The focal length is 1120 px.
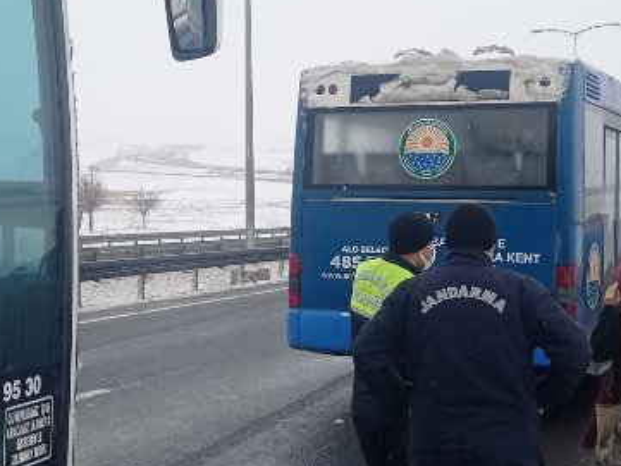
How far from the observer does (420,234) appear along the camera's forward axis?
5.59 m

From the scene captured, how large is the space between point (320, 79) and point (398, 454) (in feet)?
19.0

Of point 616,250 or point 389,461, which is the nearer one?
point 389,461

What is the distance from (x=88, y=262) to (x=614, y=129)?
13.0 metres

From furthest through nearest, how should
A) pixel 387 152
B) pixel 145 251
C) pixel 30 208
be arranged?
pixel 145 251, pixel 387 152, pixel 30 208

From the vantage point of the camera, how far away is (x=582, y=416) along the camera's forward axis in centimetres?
1069

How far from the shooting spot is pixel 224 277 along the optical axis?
2677 centimetres

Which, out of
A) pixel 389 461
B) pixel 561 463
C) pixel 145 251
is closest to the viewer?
pixel 389 461

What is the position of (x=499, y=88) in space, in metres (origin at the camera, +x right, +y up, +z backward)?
(1.66, 1.27, -9.83)

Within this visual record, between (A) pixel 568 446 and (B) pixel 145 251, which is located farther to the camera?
(B) pixel 145 251

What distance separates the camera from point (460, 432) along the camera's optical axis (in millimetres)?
4429

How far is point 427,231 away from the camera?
221 inches

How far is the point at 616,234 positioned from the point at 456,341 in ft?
23.9

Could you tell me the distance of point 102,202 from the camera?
53366 mm

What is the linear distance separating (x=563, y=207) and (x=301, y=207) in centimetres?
241

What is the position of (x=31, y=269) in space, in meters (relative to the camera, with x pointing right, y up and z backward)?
(-0.74, -0.10, -2.99)

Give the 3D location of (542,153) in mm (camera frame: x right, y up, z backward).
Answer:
(2000, 681, -9631)

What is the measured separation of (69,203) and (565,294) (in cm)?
692

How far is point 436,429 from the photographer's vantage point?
14.7ft

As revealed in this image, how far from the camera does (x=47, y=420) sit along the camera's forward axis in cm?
305

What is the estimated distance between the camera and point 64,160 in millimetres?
3128

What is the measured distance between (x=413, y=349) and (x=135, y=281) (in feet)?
62.8

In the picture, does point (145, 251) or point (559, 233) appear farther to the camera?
point (145, 251)
